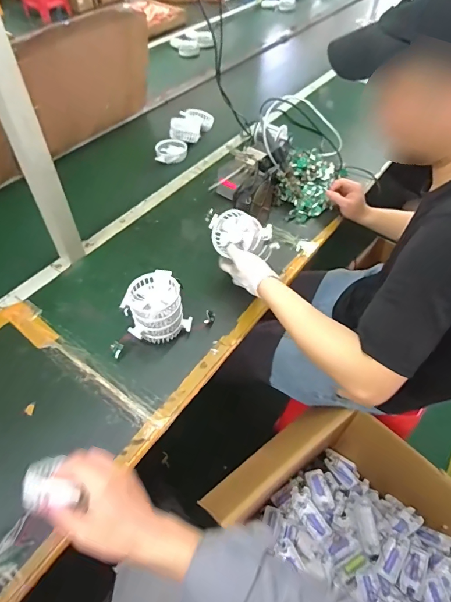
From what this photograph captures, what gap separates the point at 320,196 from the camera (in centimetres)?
93.9

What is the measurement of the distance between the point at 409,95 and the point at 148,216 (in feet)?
1.939

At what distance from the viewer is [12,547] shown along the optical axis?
1.639ft

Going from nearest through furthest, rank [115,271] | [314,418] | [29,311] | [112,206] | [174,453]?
[29,311] → [115,271] → [314,418] → [112,206] → [174,453]

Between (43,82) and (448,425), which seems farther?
(448,425)

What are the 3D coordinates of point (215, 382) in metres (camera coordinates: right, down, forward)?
(-0.035, 0.270, 1.246)

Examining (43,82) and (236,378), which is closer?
(43,82)

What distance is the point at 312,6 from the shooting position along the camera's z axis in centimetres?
213.1

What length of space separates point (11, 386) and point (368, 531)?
2.601 ft

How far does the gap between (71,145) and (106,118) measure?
153 millimetres

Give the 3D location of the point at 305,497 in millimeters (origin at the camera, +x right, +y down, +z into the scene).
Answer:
(192, 474, 901)

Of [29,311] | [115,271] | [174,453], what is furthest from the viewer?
[174,453]

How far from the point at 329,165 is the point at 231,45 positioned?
1.396 metres

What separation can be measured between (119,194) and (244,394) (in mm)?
741

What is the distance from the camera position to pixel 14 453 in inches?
22.60

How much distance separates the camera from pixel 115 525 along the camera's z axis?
15.06 inches

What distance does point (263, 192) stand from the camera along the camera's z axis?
839 millimetres

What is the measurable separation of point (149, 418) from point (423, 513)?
685mm

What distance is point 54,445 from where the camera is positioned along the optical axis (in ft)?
1.911

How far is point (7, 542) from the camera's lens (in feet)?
1.647

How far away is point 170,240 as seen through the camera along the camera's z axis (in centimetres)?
85.7

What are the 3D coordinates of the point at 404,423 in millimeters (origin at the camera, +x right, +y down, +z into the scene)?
(418, 287, 878)

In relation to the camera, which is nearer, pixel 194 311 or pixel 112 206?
pixel 194 311
